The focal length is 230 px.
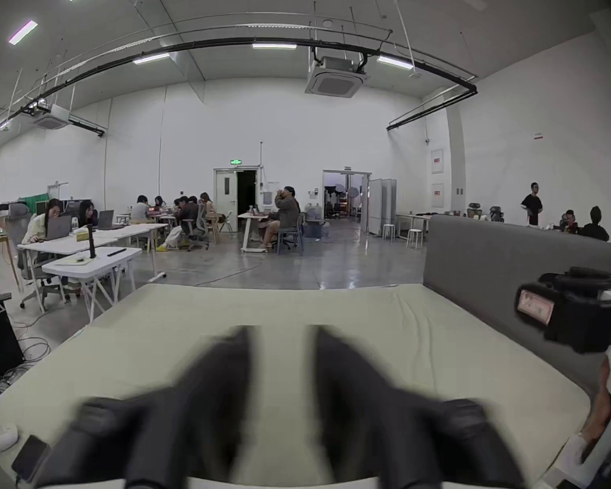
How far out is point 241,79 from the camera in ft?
19.696

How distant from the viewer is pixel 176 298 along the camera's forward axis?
1171 mm

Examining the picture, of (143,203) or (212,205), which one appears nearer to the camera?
(143,203)

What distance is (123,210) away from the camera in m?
6.154

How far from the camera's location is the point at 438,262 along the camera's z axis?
136.1 centimetres

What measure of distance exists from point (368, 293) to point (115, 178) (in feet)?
28.708

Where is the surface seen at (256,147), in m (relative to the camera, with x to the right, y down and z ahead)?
(-1.497, -3.052, 6.598)

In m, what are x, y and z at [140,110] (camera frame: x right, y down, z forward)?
(-5.695, -4.680, 5.526)

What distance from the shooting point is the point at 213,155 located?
6405 millimetres

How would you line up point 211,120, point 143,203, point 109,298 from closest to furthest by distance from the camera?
1. point 109,298
2. point 143,203
3. point 211,120

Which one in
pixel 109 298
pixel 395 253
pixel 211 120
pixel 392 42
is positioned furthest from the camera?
pixel 211 120

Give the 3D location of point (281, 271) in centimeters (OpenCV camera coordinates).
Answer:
(-36.6, 41.3, 341.1)

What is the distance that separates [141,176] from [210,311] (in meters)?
7.557

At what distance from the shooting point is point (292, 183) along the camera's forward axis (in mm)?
7004

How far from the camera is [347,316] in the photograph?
3.668 ft

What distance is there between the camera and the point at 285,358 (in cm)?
77.9

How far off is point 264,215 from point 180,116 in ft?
16.646

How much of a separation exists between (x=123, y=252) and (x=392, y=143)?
834.3 cm

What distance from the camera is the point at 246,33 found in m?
3.628

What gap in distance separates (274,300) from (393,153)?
305.51 inches

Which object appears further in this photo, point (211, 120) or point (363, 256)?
point (211, 120)

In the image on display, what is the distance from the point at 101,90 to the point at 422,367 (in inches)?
397.68
